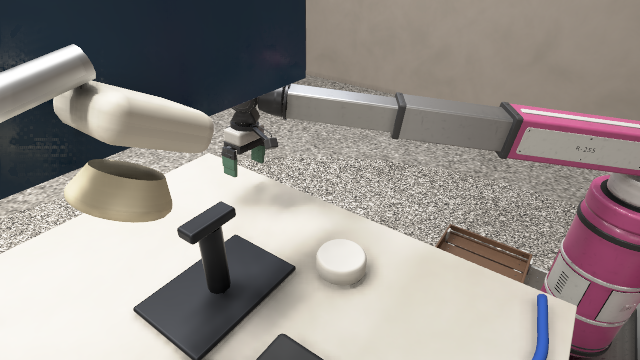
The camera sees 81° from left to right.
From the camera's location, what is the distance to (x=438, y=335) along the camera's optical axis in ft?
2.173

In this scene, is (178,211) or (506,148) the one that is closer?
(506,148)

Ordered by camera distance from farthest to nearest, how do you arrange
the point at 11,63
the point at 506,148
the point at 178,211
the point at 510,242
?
the point at 510,242, the point at 178,211, the point at 506,148, the point at 11,63

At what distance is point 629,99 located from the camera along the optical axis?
111.40 inches

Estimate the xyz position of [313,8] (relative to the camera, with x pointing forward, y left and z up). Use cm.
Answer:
(404.4, 7.0, 183.4)

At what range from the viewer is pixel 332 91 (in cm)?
89.0

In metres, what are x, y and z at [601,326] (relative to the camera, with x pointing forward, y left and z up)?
(1.076, -0.801, -0.417)

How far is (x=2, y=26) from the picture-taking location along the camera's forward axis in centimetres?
33.2

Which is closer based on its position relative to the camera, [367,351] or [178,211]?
[367,351]

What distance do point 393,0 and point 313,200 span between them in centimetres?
313.2

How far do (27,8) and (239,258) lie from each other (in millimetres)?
566

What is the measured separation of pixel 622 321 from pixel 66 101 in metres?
1.393

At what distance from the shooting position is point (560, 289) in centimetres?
111.5

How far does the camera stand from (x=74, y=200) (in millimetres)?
335

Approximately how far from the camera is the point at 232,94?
1.902ft

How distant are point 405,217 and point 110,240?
1.631 meters

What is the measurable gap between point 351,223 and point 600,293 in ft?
2.365

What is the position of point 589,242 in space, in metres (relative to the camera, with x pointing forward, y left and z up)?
(1.006, -0.717, -0.166)

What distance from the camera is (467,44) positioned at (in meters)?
3.315

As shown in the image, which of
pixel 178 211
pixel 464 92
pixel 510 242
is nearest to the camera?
pixel 178 211

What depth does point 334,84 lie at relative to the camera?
164.80 inches

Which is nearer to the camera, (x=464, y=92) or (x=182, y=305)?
(x=182, y=305)

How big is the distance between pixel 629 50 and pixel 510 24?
83.1 centimetres
